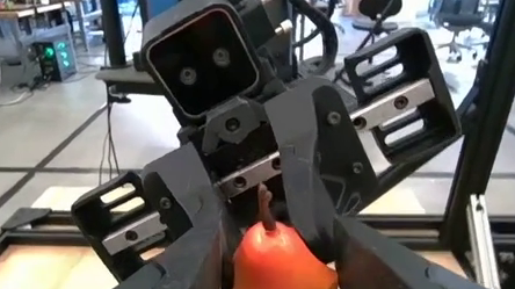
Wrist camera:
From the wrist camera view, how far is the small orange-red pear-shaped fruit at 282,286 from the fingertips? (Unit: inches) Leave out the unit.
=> 0.8
